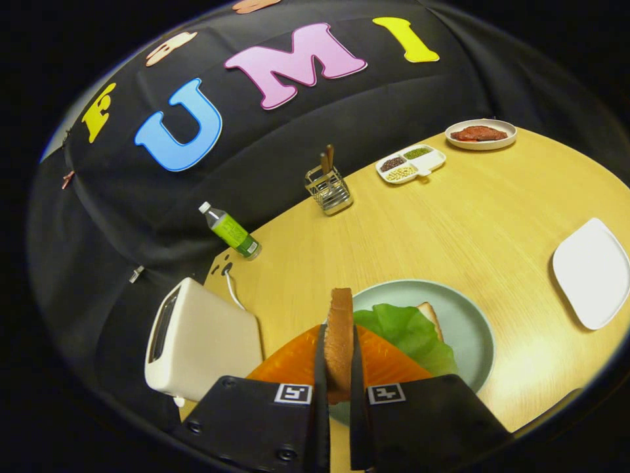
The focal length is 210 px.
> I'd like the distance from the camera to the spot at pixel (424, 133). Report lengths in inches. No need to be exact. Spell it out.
Twenty-two inches.
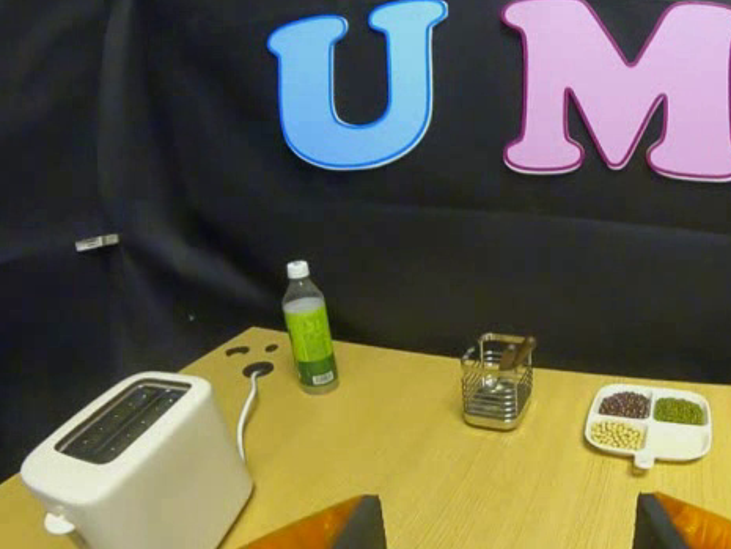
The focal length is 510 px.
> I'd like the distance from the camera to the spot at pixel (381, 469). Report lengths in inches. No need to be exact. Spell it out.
Twenty-two inches.
